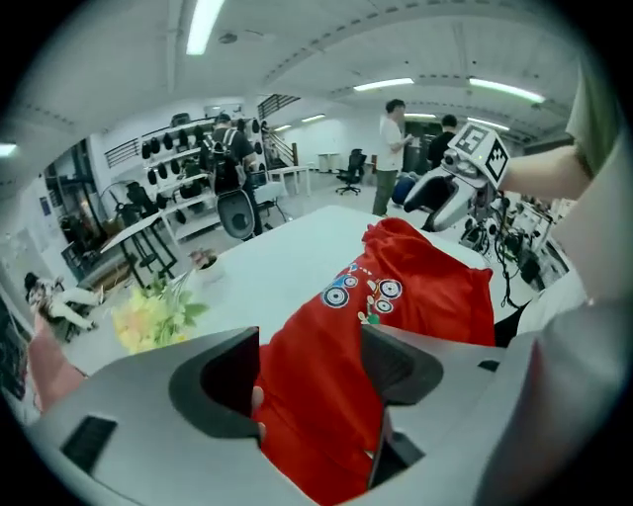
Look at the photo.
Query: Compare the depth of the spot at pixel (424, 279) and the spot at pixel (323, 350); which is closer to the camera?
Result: the spot at pixel (323, 350)
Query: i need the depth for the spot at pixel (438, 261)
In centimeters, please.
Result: 26.5 centimeters
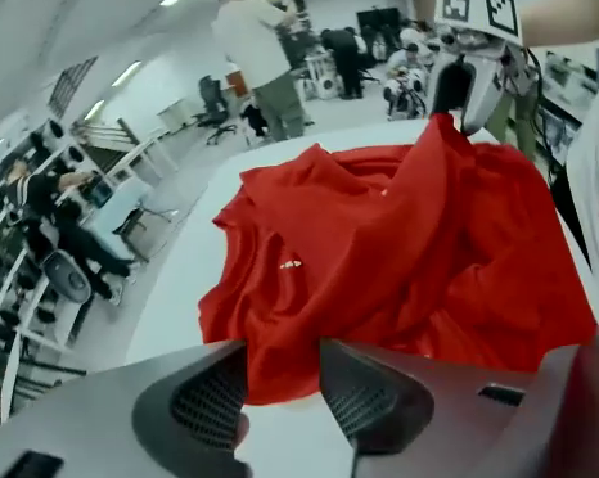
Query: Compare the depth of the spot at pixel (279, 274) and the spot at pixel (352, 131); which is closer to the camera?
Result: the spot at pixel (279, 274)
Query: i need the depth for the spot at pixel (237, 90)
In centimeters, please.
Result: 391.4 centimeters
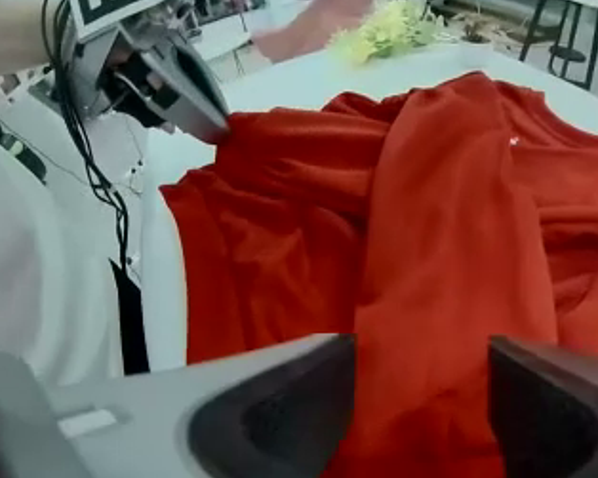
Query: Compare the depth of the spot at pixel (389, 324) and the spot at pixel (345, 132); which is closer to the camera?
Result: the spot at pixel (389, 324)
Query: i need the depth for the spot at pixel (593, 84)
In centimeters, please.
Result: 130.4 centimeters
